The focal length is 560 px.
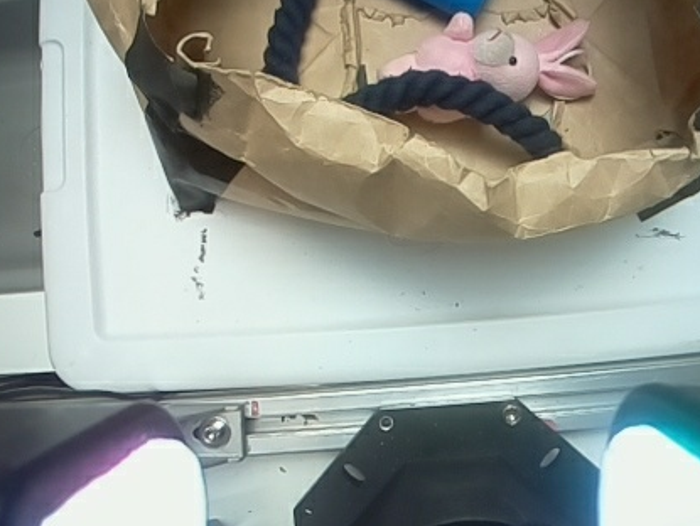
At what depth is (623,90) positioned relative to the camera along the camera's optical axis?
273 millimetres

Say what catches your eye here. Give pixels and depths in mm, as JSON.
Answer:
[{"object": "white plastic worktop", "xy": [427, 292], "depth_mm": 281}]

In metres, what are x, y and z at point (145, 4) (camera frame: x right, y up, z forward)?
(-0.068, 0.085, 0.180)

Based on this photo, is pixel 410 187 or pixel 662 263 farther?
pixel 662 263

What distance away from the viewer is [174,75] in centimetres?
17.5

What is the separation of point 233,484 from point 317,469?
4.4cm

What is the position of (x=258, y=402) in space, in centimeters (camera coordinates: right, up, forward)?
(-4.6, -7.1, 28.7)

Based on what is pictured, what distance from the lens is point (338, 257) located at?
285 millimetres

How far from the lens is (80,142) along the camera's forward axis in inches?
11.65

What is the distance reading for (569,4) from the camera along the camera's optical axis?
276 millimetres

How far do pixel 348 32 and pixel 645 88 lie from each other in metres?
0.157

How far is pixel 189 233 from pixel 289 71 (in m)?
0.097

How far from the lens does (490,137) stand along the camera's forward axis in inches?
10.94

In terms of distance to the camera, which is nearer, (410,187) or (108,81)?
(410,187)

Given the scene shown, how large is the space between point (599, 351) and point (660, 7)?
7.13 inches

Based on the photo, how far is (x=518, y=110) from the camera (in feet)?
0.816

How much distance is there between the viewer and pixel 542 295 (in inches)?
10.91
